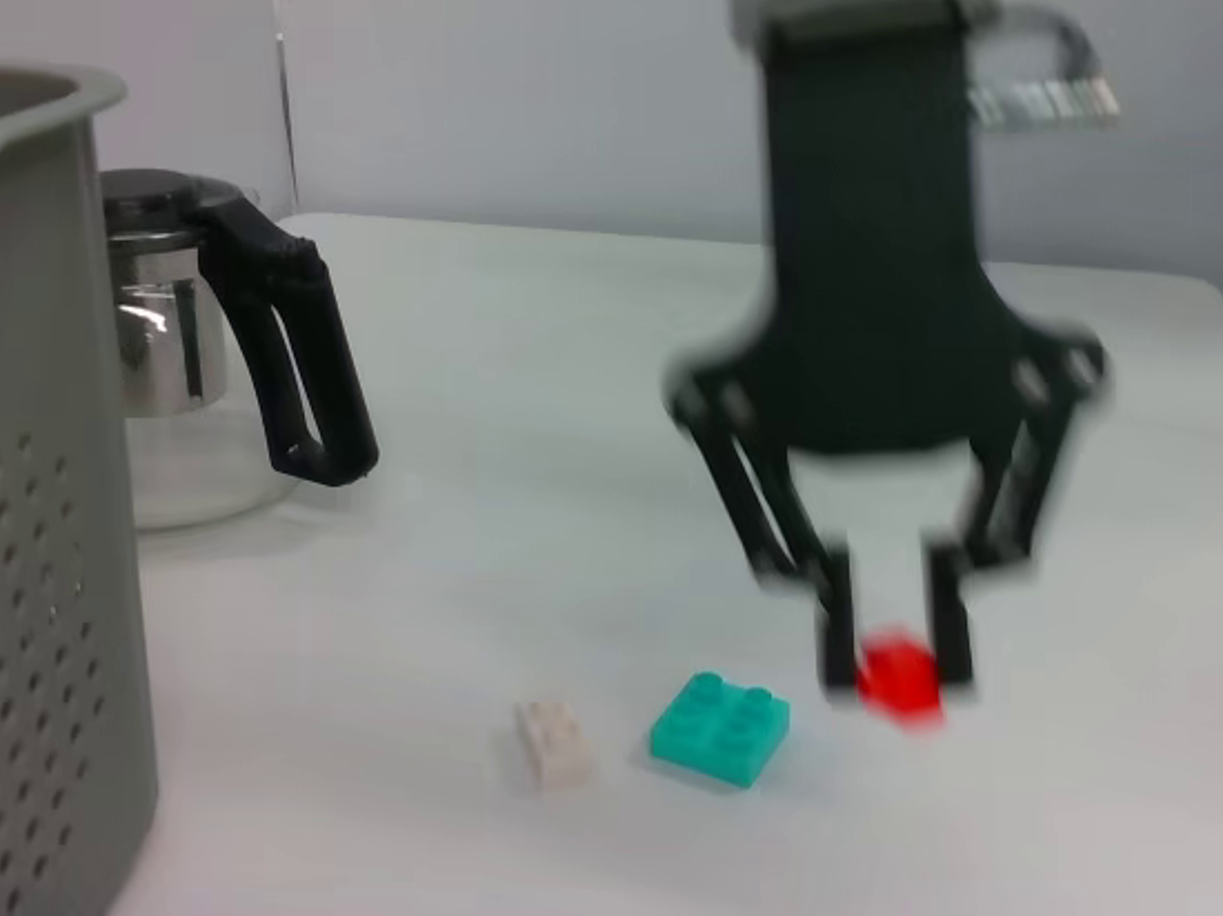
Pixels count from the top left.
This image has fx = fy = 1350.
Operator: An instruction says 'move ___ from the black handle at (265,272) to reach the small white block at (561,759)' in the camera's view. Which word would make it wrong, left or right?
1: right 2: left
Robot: 2
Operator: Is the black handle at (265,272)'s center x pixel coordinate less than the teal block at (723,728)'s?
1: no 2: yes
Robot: 2
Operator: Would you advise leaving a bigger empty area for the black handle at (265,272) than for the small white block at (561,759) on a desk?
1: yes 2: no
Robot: 1
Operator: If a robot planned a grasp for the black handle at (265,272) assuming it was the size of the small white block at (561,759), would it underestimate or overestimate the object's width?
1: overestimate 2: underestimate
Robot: 2
